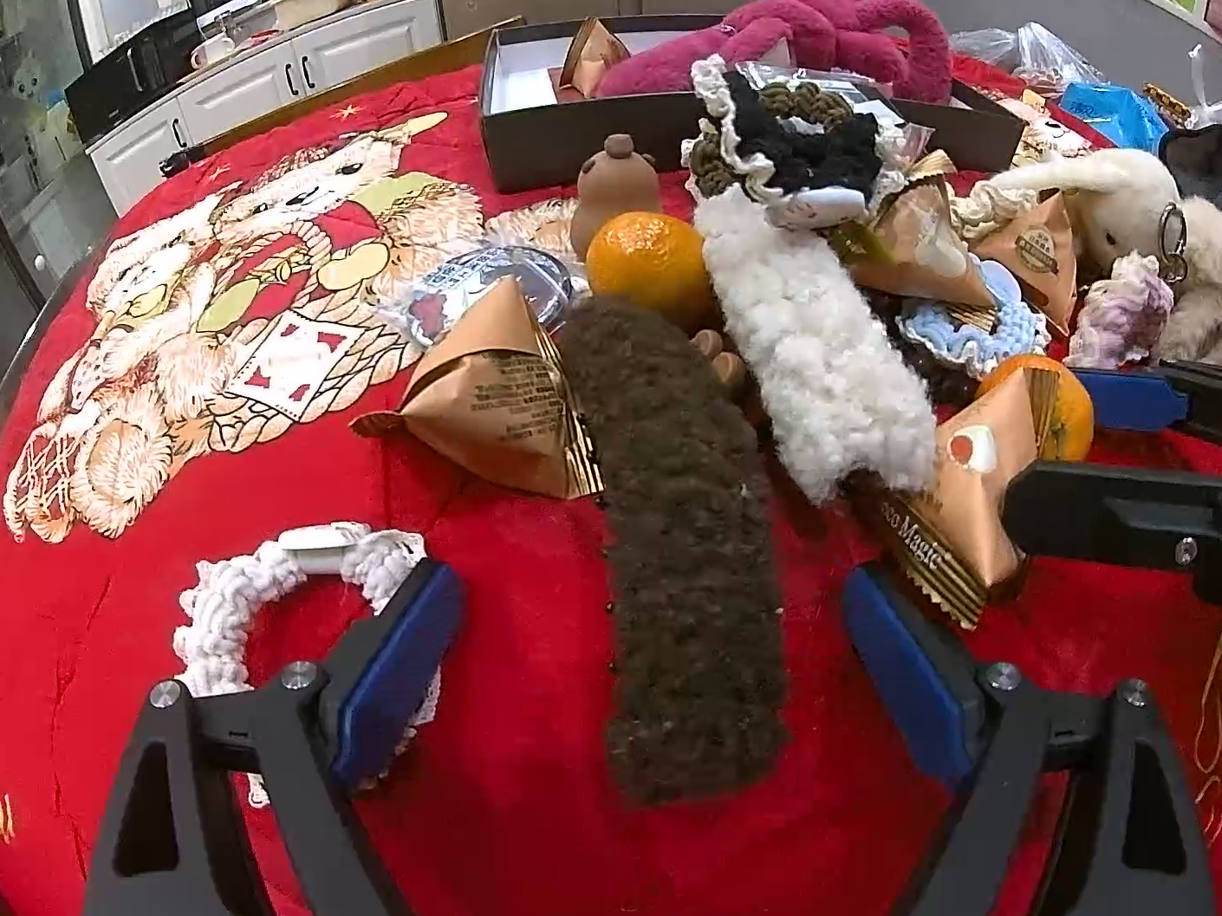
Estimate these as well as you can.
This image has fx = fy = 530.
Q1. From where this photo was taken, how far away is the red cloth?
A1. ~7.7cm

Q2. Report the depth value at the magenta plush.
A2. ~24.9cm

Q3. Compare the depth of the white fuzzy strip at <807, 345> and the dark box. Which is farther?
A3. the dark box

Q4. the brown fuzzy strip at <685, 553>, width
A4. ~3.0cm

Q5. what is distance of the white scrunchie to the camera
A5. ~9.4cm

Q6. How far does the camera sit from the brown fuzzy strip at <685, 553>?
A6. ~8.7cm

